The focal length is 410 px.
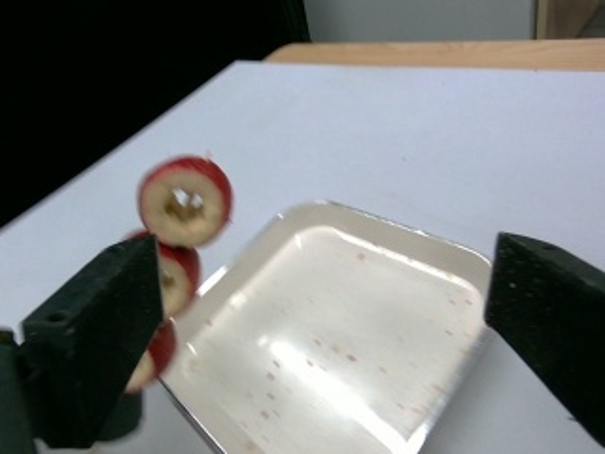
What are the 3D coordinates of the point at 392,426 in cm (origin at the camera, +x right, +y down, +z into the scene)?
(3.9, 8.7, 18.0)

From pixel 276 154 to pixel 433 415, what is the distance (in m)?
0.269

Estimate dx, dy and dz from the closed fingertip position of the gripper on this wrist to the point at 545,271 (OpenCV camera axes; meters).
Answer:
(0.040, 0.002, -0.037)

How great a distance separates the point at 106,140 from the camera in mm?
1111

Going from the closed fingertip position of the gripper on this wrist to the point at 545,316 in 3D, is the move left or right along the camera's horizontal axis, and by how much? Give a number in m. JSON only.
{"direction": "right", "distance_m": 0.040}

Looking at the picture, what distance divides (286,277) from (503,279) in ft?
0.603

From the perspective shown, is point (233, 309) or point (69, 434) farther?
point (233, 309)

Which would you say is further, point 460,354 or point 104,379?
point 460,354

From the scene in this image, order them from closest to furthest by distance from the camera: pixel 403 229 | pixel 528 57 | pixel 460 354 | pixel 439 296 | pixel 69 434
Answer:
1. pixel 69 434
2. pixel 460 354
3. pixel 439 296
4. pixel 403 229
5. pixel 528 57

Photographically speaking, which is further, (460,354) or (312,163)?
(312,163)

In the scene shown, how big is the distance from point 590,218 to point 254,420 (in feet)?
0.680

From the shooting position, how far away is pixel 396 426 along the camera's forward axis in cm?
17.9

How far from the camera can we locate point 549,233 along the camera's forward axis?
22.9cm

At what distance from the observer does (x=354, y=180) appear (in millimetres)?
315

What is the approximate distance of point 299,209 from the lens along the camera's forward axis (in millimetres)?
284

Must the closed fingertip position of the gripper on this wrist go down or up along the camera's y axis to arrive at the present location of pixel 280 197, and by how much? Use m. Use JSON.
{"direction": "up", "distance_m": 0.030}

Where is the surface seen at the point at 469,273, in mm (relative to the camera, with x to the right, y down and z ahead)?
(87, 24, 216)

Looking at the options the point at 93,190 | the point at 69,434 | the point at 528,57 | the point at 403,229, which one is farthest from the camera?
the point at 93,190

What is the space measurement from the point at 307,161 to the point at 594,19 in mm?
1915

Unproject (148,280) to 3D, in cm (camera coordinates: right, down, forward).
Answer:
(-3.4, 1.2, 9.0)

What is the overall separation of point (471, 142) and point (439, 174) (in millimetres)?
40

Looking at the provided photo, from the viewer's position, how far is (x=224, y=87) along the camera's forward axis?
0.552m

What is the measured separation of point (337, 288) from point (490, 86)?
0.232m

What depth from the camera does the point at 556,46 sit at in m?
0.392

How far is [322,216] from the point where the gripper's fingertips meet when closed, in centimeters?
17.1

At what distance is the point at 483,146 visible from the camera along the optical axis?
0.972 ft

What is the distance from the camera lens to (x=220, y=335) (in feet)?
0.807
